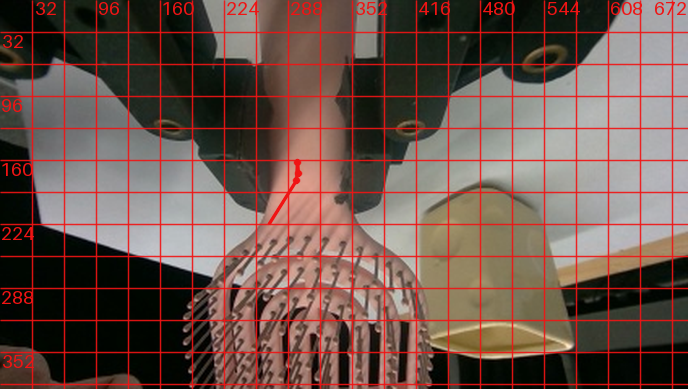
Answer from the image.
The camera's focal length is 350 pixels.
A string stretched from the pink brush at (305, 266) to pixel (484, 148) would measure 8 inches.
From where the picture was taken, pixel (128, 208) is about 14 inches away.
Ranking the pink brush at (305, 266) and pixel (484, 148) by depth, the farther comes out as pixel (484, 148).
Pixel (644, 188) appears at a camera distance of 10 inches.
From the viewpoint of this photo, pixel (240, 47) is 8 inches away.
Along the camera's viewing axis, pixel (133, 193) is 13 inches out.
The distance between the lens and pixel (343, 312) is 4 inches.
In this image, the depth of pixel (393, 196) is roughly 12 inches.
